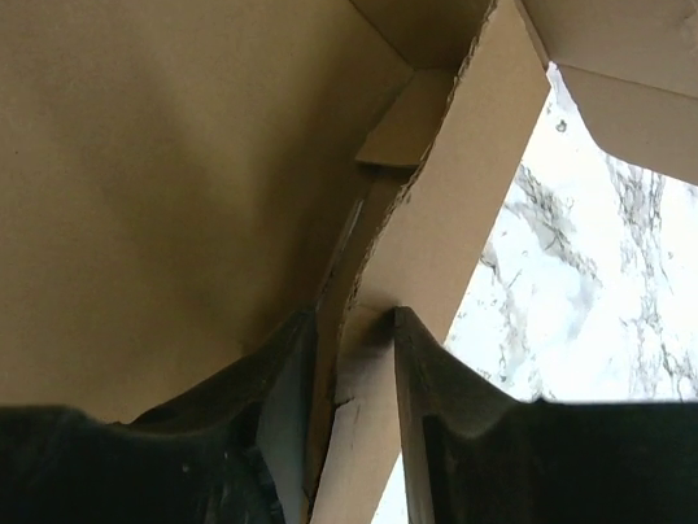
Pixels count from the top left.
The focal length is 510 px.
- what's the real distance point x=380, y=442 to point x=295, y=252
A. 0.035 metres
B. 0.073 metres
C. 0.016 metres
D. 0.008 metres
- B.
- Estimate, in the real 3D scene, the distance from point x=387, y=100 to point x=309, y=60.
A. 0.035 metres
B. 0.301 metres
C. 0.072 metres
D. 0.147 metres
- A.
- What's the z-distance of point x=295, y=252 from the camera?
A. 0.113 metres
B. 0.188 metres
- B.
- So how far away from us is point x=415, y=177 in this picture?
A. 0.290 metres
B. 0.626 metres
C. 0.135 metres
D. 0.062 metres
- C.
